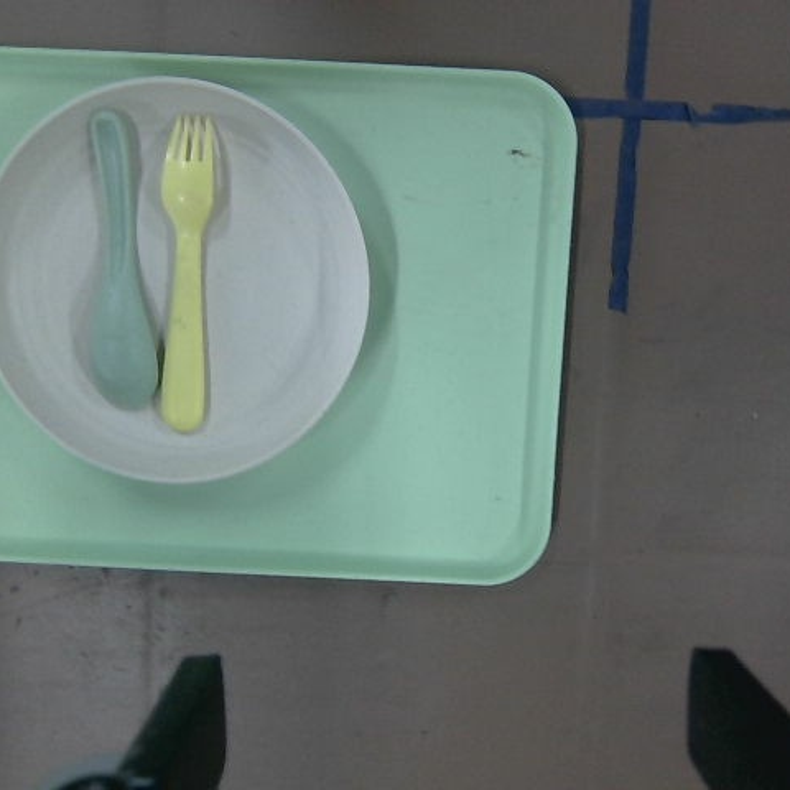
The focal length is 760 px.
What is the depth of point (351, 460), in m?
0.413
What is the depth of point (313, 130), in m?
0.396
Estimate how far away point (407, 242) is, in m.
0.401
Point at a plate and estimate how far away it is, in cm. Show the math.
Location: (287, 270)
Edges: (27, 135), (313, 422)
Size in the image = √((313 − 27)² + (422 − 135)²) = 405 px
True size ≈ 19.9 cm
Distance = focal length × true size / size in the image = 760 × 19.9 / 405 = 37.3 cm
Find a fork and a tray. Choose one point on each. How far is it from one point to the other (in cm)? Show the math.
Fork: at (188, 176), depth ≈ 38.1 cm
Tray: at (422, 478), depth ≈ 41.4 cm
Offset across the image ≈ 19.5 cm
Depth offset = 41.4 − 38.1 = 3.3 cm
Straight-line distance = √(offset across the image² + depth offset²) = √(19.5² + 3.3²) = 19.8 cm
